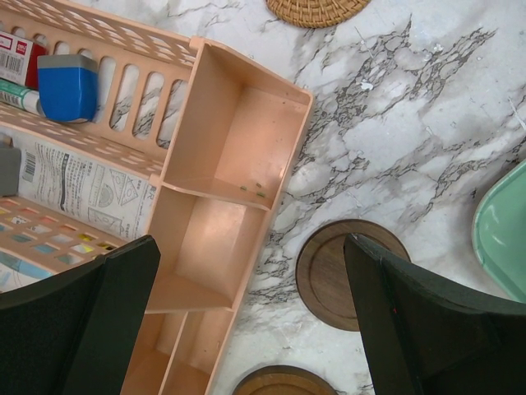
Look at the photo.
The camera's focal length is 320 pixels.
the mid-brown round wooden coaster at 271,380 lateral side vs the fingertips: right
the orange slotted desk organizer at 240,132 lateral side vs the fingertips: left
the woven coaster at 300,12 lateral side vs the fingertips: right
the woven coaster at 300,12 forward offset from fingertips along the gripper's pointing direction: 18.4 centimeters
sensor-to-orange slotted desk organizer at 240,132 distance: 26.2 centimeters
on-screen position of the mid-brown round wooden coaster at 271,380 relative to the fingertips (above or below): below
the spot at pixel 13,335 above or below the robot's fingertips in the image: below
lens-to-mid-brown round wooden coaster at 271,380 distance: 26.7 centimeters
